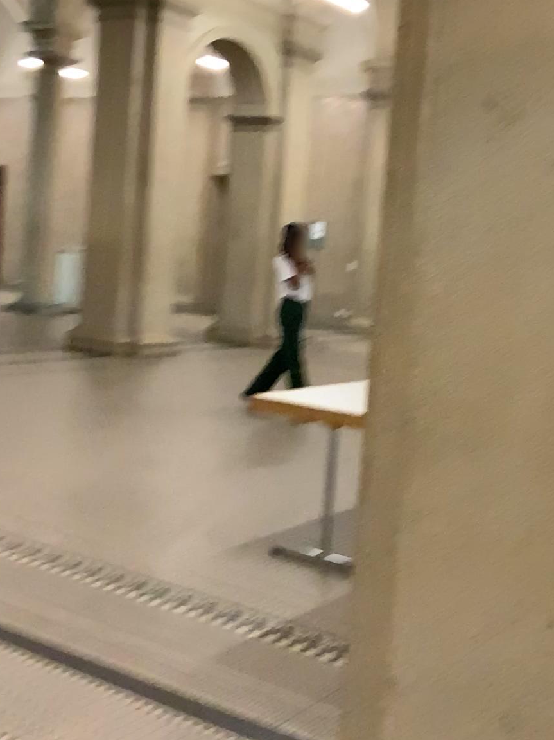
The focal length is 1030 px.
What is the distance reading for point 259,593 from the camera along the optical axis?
14.2 feet

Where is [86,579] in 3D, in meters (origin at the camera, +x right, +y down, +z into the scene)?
(-0.79, 0.87, 4.43)

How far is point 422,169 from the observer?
1.94m

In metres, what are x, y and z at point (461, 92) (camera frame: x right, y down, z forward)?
(0.34, -0.52, 1.87)

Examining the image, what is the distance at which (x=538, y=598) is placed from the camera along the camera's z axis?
1839mm

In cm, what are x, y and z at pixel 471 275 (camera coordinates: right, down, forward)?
(36, -17, 188)

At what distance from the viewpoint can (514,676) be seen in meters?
1.87

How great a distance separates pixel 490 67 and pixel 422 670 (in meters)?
1.13

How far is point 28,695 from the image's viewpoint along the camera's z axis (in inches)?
131

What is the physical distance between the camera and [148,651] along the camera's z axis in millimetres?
3722

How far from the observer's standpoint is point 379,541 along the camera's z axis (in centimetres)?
210

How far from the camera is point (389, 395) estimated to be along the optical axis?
2.02 meters

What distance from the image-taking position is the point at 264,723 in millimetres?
3199
